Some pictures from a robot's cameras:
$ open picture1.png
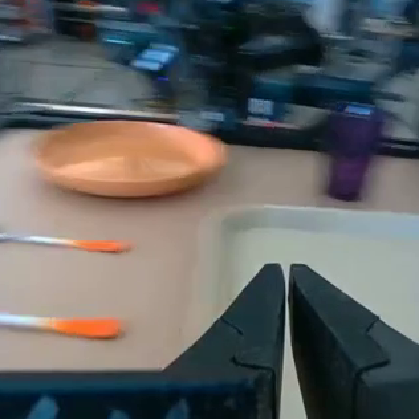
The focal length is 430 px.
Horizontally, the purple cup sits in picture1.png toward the right.
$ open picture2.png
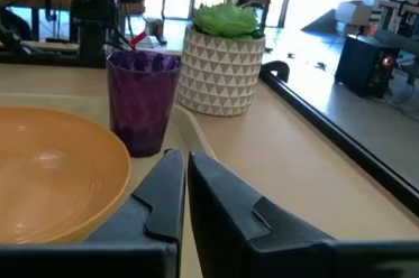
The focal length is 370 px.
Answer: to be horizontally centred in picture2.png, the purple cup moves right.
